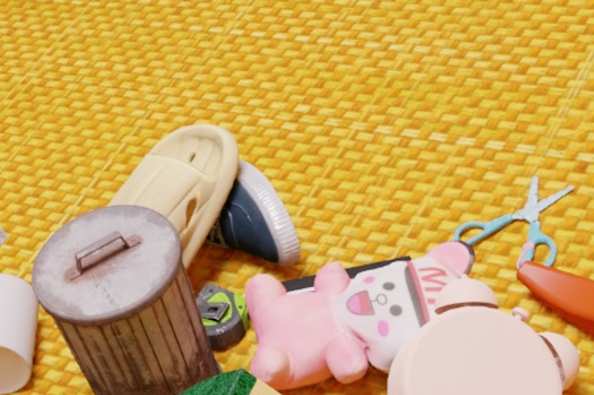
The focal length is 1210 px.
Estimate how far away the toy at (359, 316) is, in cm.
108.5
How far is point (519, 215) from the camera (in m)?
1.160
